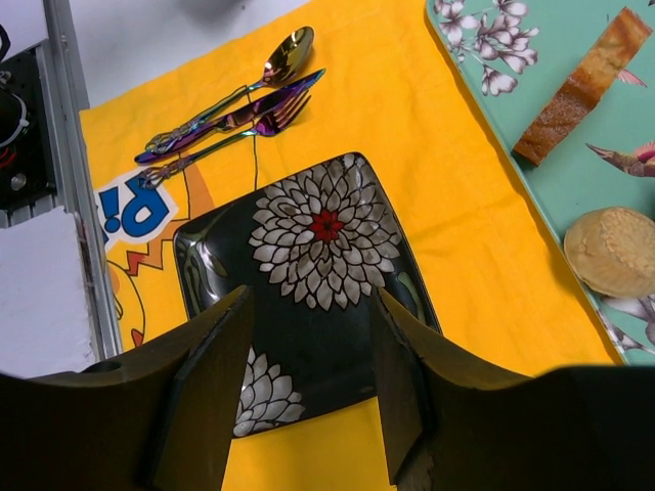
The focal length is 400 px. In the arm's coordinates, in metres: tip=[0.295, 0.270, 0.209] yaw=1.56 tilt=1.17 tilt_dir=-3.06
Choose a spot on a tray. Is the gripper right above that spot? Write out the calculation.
Tray: at (312, 239)
Going straight down, the gripper lands at: (366, 333)
Gap right in the picture ≈ -0.045 m
Gap up in the picture ≈ 0.080 m
Picture right, in the arm's axes = (cos(yaw), sin(yaw)) = (cos(1.56), sin(1.56)) = (0.011, 1.000)
Picture up, in the arm's axes = (-sin(yaw), cos(yaw)) = (-1.000, 0.011)
Move = gap right × picture right + gap up × picture up = -0.045 × (0.011, 1.000) + 0.080 × (-1.000, 0.011) = (-0.080, -0.044) m
New position = tip + move = (0.295, 0.270) + (-0.080, -0.044) = (0.215, 0.226) m
Distance to move = √((-0.080)² + (-0.044)²) = 0.091 m
Lined up (within 0.02 m)? 0.091 ≥ 0.02, so no
